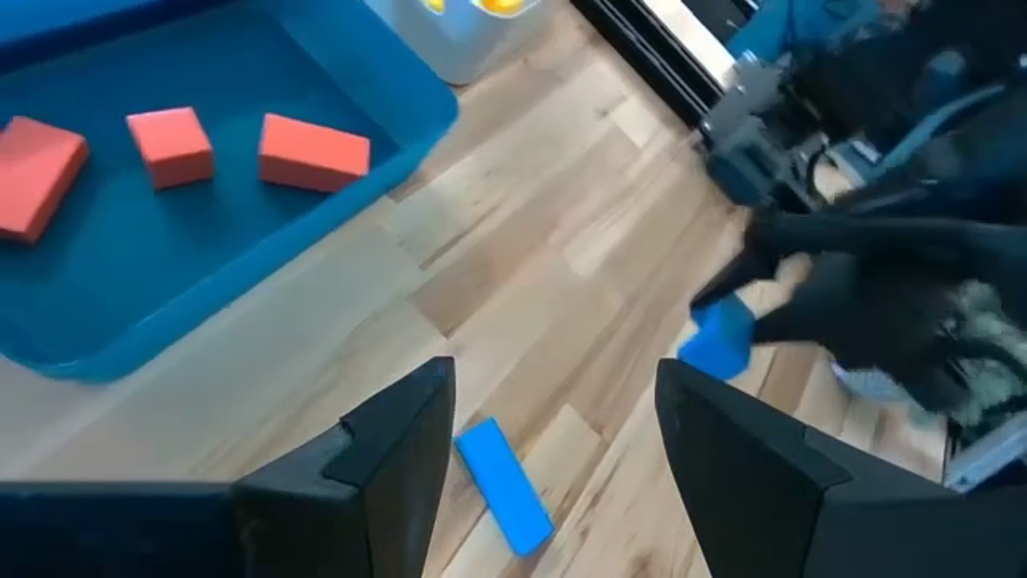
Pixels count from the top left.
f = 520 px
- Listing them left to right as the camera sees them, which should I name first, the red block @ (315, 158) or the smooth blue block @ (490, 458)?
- The red block
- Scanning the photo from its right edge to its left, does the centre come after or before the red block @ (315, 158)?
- Before
